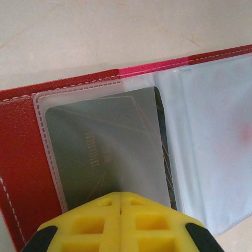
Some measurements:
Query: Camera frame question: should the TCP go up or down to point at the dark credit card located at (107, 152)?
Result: up
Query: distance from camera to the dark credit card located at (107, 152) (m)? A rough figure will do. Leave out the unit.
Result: 0.09
